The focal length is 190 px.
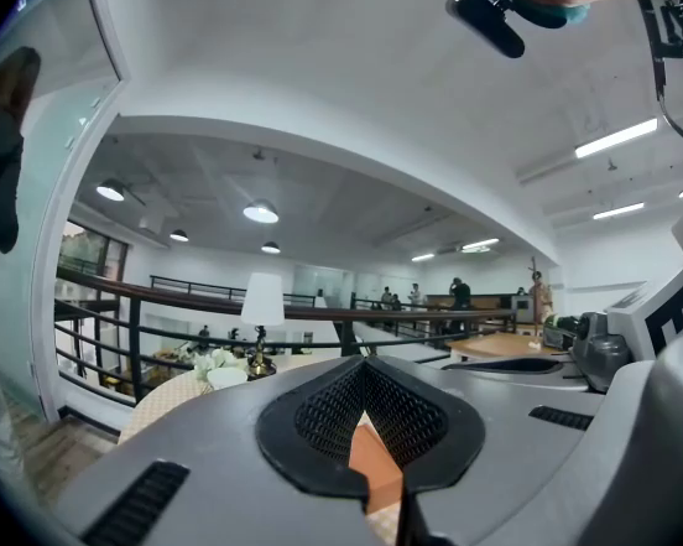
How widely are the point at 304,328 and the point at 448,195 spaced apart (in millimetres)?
5010

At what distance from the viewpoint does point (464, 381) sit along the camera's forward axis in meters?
0.061

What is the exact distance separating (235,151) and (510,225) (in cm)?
432.5

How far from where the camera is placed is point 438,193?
5.184ft

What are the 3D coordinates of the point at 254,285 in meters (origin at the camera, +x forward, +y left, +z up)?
(0.616, 0.297, -0.043)

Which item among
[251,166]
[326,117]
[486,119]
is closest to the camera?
[326,117]

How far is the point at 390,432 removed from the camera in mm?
73

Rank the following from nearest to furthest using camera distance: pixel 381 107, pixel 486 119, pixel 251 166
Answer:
pixel 381 107 < pixel 486 119 < pixel 251 166

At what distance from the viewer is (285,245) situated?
17.035 feet

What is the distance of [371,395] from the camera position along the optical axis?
0.302 ft

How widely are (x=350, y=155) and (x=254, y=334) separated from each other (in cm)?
521.7

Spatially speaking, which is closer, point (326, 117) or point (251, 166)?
point (326, 117)

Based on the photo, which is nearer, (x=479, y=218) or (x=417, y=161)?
(x=417, y=161)

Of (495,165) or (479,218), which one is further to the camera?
(495,165)

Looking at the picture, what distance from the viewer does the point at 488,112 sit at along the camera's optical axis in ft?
5.073

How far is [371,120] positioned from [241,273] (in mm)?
4845

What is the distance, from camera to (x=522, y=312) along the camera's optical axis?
6.793 feet

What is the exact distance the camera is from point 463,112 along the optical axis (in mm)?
1651

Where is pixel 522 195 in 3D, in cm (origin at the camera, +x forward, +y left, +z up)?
(247.8, -343.1, 148.2)

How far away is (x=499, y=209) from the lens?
1943mm

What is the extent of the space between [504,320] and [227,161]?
5145 millimetres

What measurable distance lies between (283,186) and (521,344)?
13.849ft

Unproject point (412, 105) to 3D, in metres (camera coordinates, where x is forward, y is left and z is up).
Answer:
(1.555, -0.750, 1.858)
